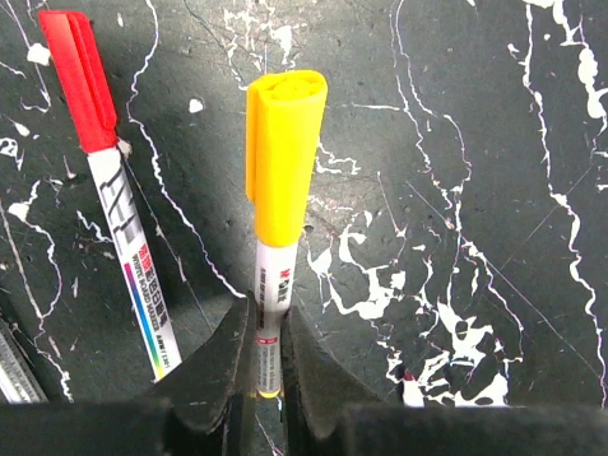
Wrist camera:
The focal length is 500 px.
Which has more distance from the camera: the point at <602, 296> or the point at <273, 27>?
The point at <602, 296>
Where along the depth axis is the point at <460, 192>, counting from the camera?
0.200 meters
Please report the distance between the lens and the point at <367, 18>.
0.172 meters
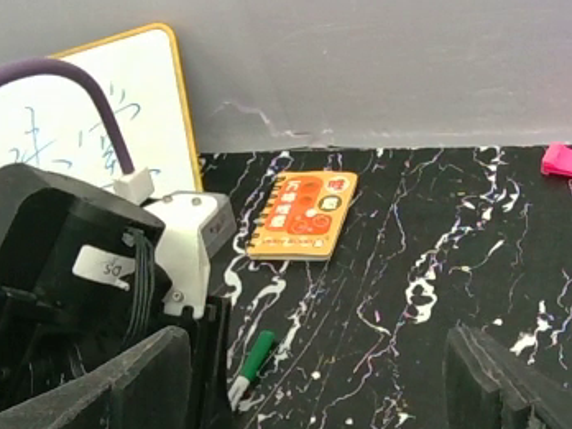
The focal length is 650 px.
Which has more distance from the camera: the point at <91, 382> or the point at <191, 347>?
The point at <191, 347>
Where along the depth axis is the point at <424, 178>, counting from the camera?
0.577 meters
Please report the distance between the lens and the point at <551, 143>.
0.566 meters
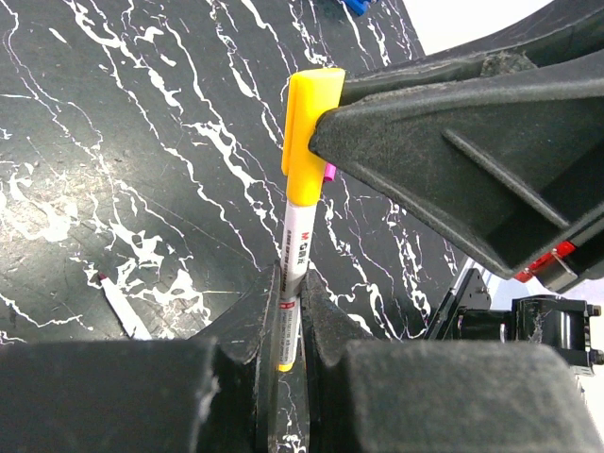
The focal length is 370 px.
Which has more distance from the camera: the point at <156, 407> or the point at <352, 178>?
The point at <352, 178>
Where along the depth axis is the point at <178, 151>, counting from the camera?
0.264 meters
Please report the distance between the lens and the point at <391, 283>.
0.408 meters
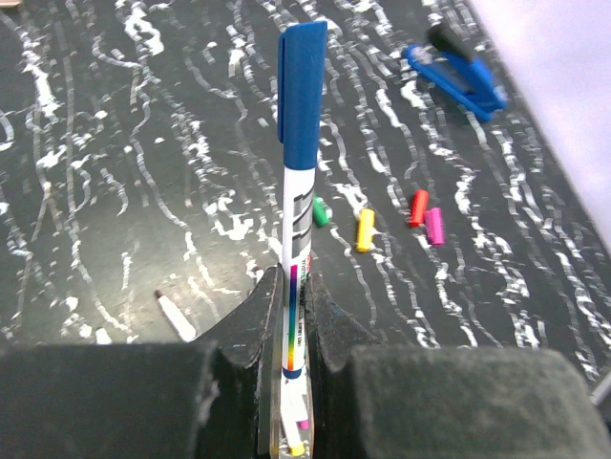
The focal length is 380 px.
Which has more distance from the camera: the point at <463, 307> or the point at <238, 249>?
The point at <463, 307>
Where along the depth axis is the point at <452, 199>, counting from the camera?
0.447 meters
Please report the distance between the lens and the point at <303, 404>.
0.295 meters
